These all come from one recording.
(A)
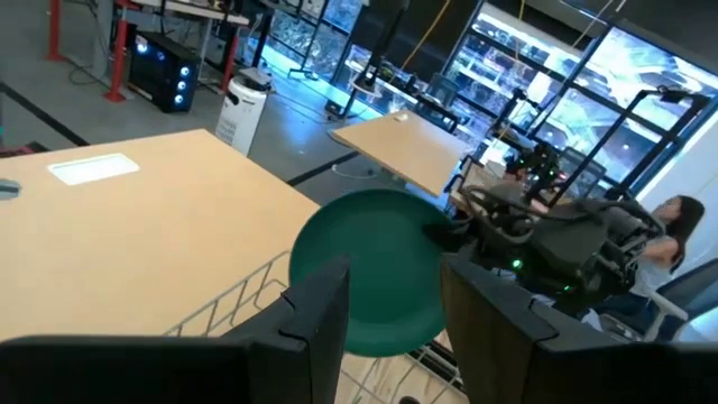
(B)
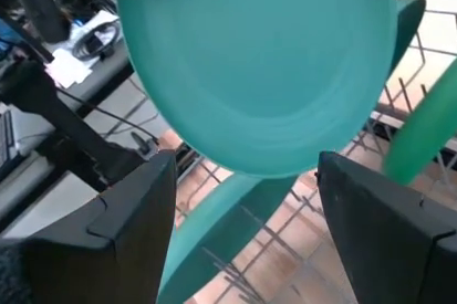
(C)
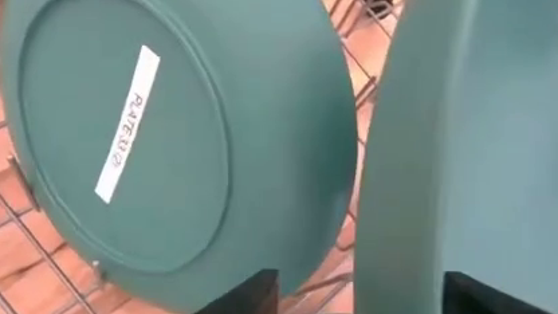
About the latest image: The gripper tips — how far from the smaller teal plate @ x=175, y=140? It measures 146 millimetres.
